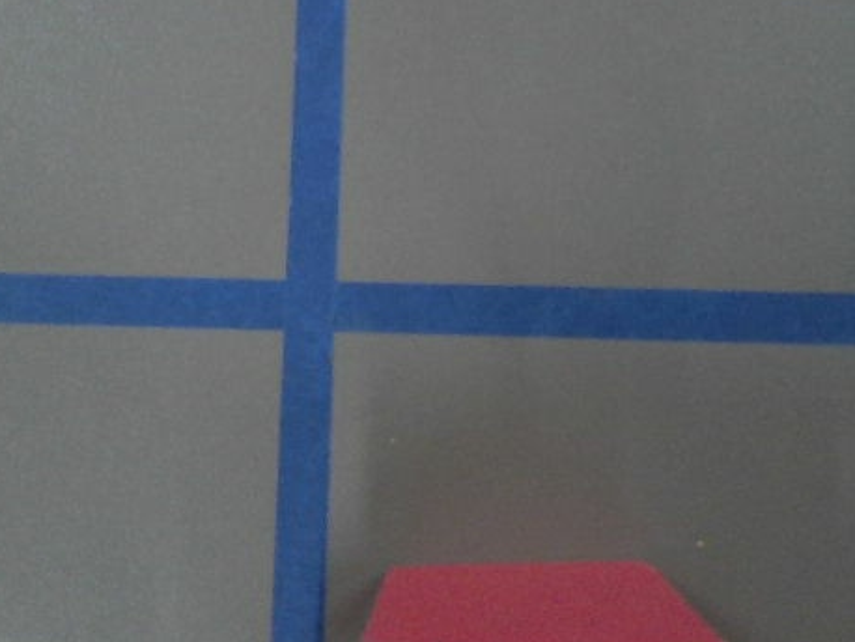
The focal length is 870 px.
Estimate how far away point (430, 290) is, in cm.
17.2
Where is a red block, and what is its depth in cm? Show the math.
Position in the image: (579, 626)
Opposite edges: (368, 627), (708, 627)
Size in pixels = 708 - 368 = 340 px
Actual size ~ 4.9 cm
Distance = focal length * actual size / size in pixels = 870 * 4.9 / 340 = 12.5 cm
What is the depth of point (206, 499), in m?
0.170
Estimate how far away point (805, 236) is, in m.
0.169
